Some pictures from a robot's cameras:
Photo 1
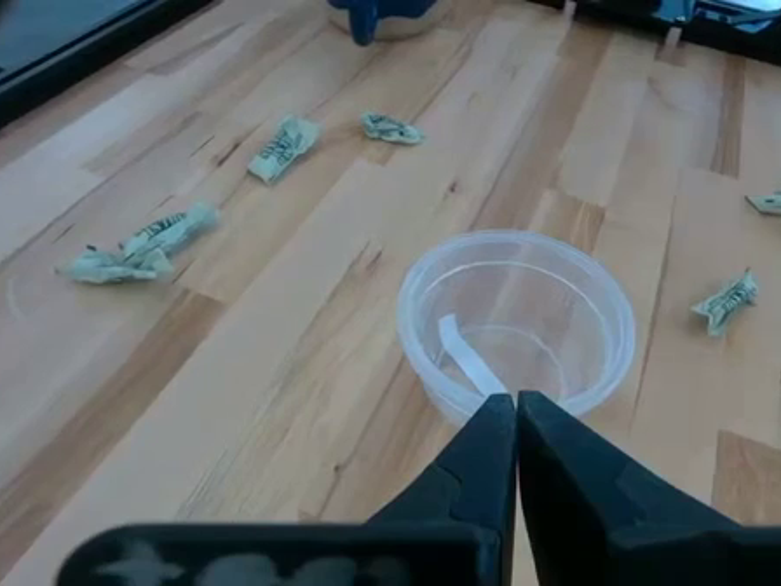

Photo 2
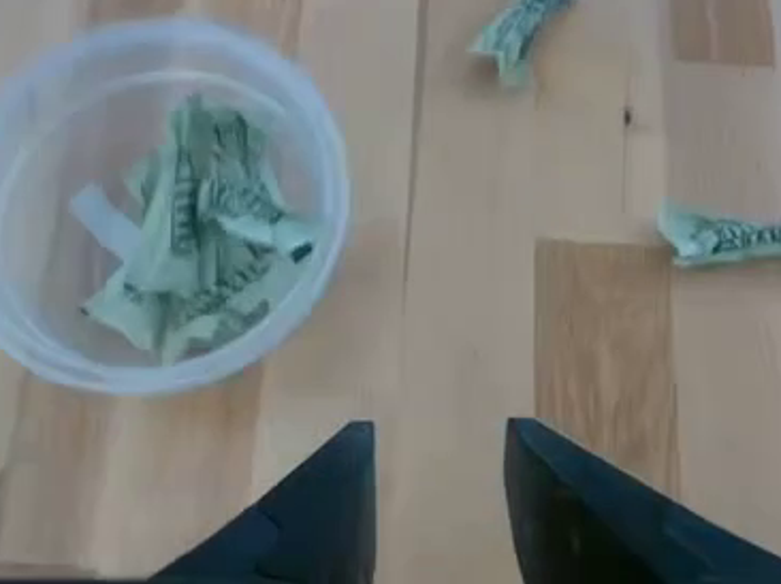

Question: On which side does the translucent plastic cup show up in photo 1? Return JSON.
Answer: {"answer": "right"}

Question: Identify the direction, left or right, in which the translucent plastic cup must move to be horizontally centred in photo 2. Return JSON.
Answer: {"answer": "right"}

